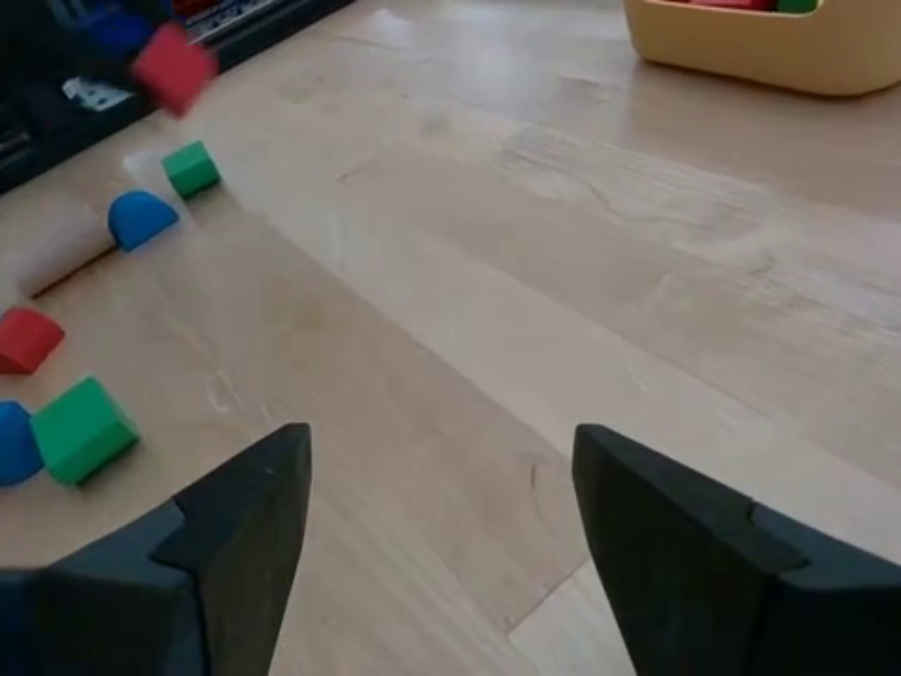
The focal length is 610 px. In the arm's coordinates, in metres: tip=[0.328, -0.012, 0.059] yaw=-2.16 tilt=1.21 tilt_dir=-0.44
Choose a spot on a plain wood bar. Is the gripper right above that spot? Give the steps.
Plain wood bar: at (62, 245)
Going straight down, the gripper lands at: (530, 602)
Offset right in the image ~ -0.229 m
Offset up in the image ~ 0.232 m
Image right, in the arm's axes = (cos(yaw), sin(yaw)) = (cos(-2.16), sin(-2.16)) = (-0.556, -0.831)
Image up, in the arm's axes = (-sin(yaw), cos(yaw)) = (0.831, -0.556)
Move = offset right * image right + offset up * image up = -0.229 * (-0.556, -0.831) + 0.232 * (0.831, -0.556) = (0.320, 0.061) m
Target = tip + move = (0.328, -0.012) + (0.320, 0.061) = (0.648, 0.049) m
Distance to move = sqrt(0.320**2 + 0.061**2) = 0.326 m
Lined up (within 0.02 m)? 0.326 >= 0.02, so no
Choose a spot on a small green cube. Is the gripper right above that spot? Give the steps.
Small green cube: at (188, 169)
Going straight down, the gripper lands at: (530, 602)
Offset right in the image ~ -0.161 m
Offset up in the image ~ 0.287 m
Image right, in the arm's axes = (cos(yaw), sin(yaw)) = (cos(-2.16), sin(-2.16)) = (-0.556, -0.831)
Image up, in the arm's axes = (-sin(yaw), cos(yaw)) = (0.831, -0.556)
Move = offset right * image right + offset up * image up = -0.161 * (-0.556, -0.831) + 0.287 * (0.831, -0.556) = (0.328, -0.026) m
Target = tip + move = (0.328, -0.012) + (0.328, -0.026) = (0.656, -0.038) m
Distance to move = sqrt(0.328**2 + (-0.026)**2) = 0.329 m
Lined up (within 0.02 m)? 0.329 >= 0.02, so no
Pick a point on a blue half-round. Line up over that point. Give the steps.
Blue half-round: at (141, 218)
Going straight down, the gripper lands at: (530, 602)
Offset right in the image ~ -0.187 m
Offset up in the image ~ 0.251 m
Image right, in the arm's axes = (cos(yaw), sin(yaw)) = (cos(-2.16), sin(-2.16)) = (-0.556, -0.831)
Image up, in the arm's axes = (-sin(yaw), cos(yaw)) = (0.831, -0.556)
Move = offset right * image right + offset up * image up = -0.187 * (-0.556, -0.831) + 0.251 * (0.831, -0.556) = (0.313, 0.016) m
Target = tip + move = (0.328, -0.012) + (0.313, 0.016) = (0.641, 0.004) m
Distance to move = sqrt(0.313**2 + 0.016**2) = 0.313 m
Lined up already (within 0.02 m)? 0.313 >= 0.02, so no
